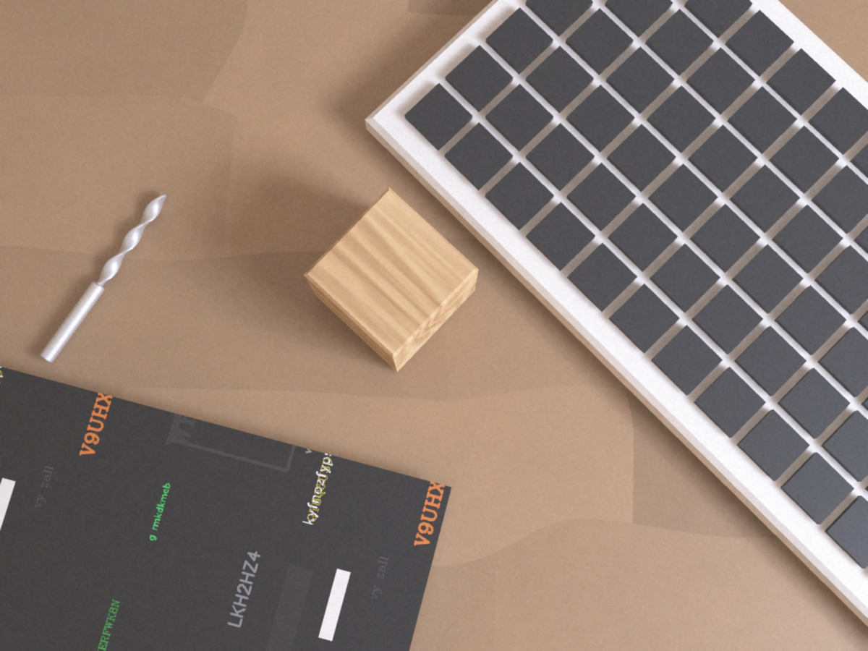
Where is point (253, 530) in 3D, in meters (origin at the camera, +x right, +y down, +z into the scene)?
(-0.058, 0.065, 0.361)

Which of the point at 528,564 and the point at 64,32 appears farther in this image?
the point at 64,32

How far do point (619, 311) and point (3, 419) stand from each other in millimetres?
202

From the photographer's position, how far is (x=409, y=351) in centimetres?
36.1

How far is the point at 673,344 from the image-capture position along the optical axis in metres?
0.36

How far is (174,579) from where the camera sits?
35.9 cm

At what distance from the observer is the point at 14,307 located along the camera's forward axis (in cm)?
38.2

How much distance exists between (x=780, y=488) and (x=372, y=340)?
13.8cm

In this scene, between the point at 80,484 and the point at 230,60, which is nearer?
the point at 80,484

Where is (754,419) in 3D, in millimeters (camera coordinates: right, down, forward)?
(103, 30, 362)

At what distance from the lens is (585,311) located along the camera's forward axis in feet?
1.21

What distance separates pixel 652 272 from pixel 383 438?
0.342 feet

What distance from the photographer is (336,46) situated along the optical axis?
15.58 inches

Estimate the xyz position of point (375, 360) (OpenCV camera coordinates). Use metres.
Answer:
(-0.020, 0.012, 0.379)

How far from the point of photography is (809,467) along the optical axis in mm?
357

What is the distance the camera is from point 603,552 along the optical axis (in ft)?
1.21

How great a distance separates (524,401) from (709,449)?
0.202 ft

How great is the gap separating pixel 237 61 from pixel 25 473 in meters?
0.16

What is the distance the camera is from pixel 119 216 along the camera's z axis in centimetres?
38.7

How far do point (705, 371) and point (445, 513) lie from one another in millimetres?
96
